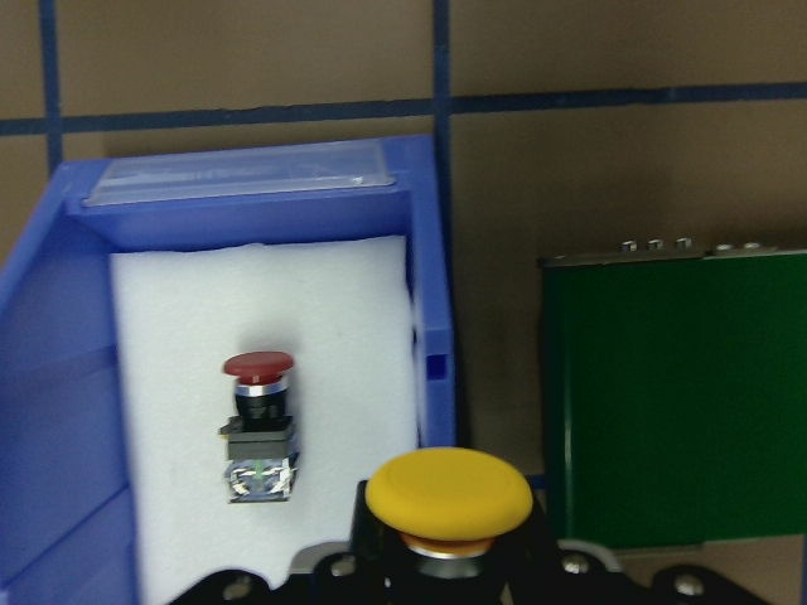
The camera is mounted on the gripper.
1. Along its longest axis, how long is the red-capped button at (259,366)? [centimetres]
3.4 cm
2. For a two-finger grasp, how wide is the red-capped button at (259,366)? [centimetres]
1.8 cm
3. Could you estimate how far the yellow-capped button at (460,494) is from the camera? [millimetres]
136 mm
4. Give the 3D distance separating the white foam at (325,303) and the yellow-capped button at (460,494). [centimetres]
21.7 cm
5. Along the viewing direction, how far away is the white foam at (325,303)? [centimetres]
34.0 cm
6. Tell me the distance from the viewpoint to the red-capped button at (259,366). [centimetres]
30.8 cm
